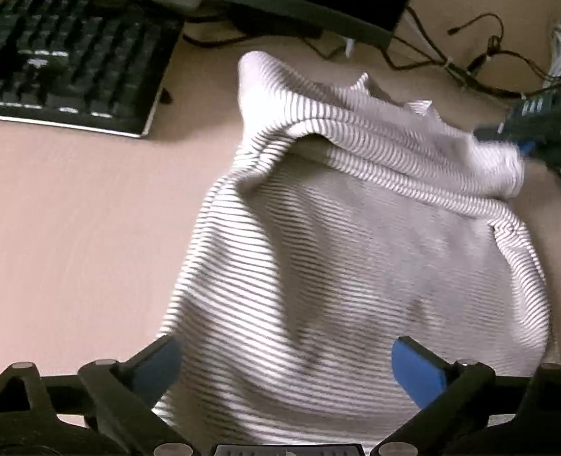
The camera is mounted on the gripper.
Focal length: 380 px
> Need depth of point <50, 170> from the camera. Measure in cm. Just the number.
22.7
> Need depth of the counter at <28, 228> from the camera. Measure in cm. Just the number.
20.0
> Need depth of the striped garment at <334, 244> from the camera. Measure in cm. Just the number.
24.8
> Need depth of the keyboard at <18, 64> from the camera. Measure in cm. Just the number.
23.1
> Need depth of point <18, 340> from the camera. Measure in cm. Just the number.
16.3
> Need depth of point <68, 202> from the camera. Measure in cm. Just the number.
21.9
